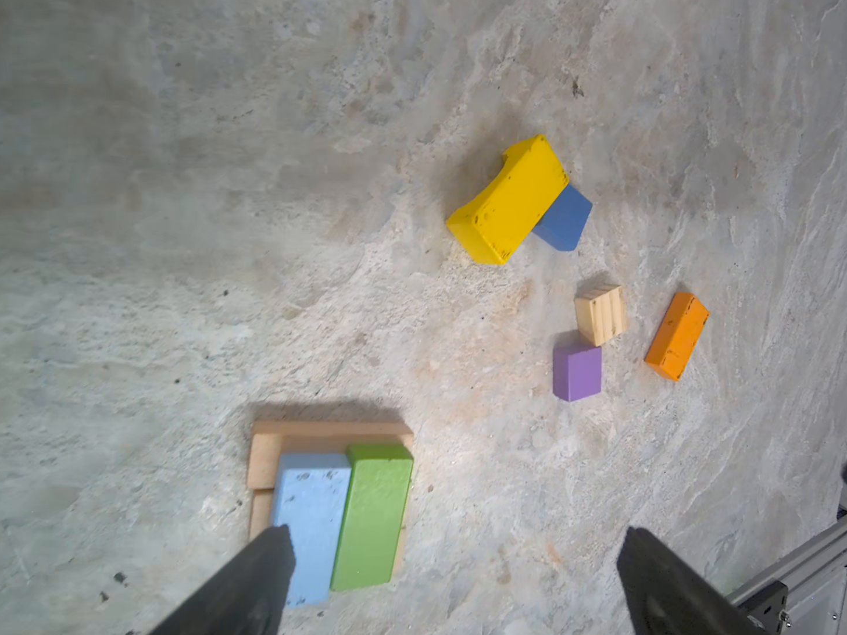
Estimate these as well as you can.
Question: Would a gripper moving from the purple cube located at x=576, y=359 to the green bar need to go leftward in the frame?
Answer: yes

Question: In a left-right flipped copy of this picture, which side would the green bar be on relative to the purple cube located at x=576, y=359, right or left?
Answer: right

Question: Scanning the photo from top to bottom, which of the green bar or the yellow block located at x=495, y=223 would you reach last?
Answer: the green bar

Question: If objects were handed over in order from the top of the image to the bottom, which of the yellow block located at x=495, y=223 or the green bar would be handed over first?
Answer: the yellow block

